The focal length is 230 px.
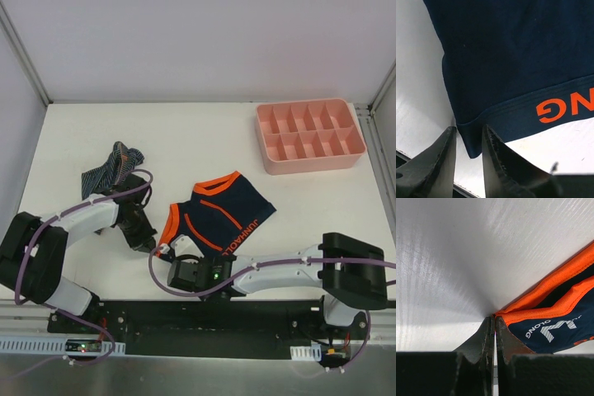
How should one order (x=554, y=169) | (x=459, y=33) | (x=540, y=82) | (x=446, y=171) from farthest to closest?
(x=554, y=169), (x=540, y=82), (x=459, y=33), (x=446, y=171)

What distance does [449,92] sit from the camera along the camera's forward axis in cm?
13.3

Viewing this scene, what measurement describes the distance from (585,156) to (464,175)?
0.091 metres

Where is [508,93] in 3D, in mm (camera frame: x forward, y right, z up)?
(142, 7, 4)

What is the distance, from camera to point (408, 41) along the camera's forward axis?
0.389ft

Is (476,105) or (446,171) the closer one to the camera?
(446,171)

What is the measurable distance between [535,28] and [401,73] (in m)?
0.080

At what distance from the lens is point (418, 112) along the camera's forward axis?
0.134 meters

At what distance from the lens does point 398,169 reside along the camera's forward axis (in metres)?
0.076

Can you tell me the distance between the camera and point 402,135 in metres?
0.136

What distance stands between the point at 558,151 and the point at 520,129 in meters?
0.037

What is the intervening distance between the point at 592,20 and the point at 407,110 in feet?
0.401

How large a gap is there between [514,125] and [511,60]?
43 mm

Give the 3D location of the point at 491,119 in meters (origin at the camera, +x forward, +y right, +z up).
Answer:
(0.145, -0.003, -0.013)

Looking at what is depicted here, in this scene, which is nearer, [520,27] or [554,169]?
[520,27]

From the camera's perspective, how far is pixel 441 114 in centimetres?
13.7

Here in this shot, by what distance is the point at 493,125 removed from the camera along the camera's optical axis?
147 millimetres

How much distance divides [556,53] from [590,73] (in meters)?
0.028

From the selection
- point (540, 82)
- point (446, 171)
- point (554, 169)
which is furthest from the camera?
point (554, 169)

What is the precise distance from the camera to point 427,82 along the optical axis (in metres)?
0.129

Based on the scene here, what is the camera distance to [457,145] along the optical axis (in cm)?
14.9

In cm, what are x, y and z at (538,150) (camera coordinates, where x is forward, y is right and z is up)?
(16.5, 3.0, -3.6)
